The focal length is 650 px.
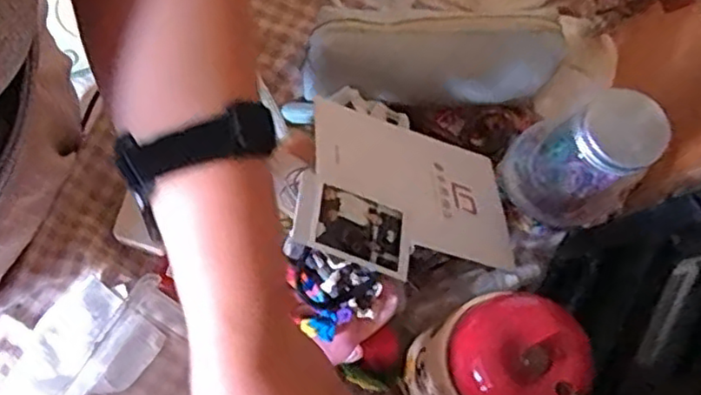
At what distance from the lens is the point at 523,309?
15.55 inches

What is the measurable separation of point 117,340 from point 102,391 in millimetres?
39

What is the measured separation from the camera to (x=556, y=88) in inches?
25.12

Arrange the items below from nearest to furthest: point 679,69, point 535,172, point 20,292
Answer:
point 20,292, point 535,172, point 679,69

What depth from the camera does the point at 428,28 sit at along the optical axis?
55.2cm

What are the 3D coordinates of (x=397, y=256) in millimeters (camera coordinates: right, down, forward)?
(27, 40, 446)

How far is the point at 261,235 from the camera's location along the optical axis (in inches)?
12.73

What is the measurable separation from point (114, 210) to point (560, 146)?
33.6 centimetres

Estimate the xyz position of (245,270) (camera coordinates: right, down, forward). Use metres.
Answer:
(-0.054, 0.037, 0.320)

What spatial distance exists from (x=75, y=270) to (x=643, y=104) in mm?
413

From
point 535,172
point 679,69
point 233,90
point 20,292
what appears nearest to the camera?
point 233,90

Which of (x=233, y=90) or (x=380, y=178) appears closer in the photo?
(x=233, y=90)

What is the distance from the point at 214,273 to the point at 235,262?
12 mm

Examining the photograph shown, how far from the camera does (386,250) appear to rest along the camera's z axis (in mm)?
445

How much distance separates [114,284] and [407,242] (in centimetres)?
22.1

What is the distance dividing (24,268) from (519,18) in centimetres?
43.4

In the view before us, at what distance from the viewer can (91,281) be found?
463mm

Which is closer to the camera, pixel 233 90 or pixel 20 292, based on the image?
pixel 233 90

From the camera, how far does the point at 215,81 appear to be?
0.307 m

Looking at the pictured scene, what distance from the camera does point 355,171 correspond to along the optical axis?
0.470 metres

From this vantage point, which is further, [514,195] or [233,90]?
[514,195]

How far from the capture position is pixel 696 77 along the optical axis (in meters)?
0.687

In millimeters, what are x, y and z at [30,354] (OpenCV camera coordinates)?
(-247, 121, 455)
